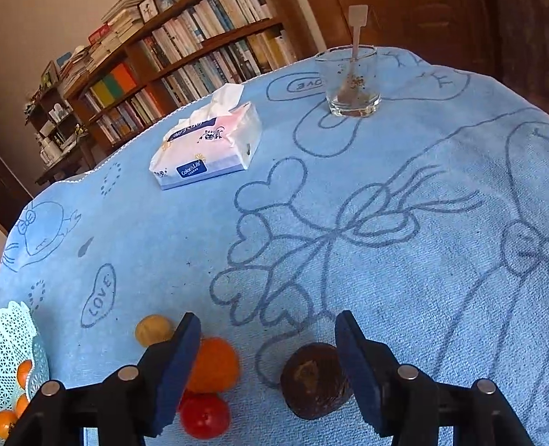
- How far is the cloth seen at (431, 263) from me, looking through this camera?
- 159 millimetres
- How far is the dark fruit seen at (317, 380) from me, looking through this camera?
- 120 millimetres
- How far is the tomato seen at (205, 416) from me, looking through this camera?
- 126 millimetres
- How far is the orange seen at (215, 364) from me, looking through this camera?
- 142 millimetres
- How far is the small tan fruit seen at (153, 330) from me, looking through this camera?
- 182 millimetres
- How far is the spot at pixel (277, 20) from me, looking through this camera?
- 926 millimetres
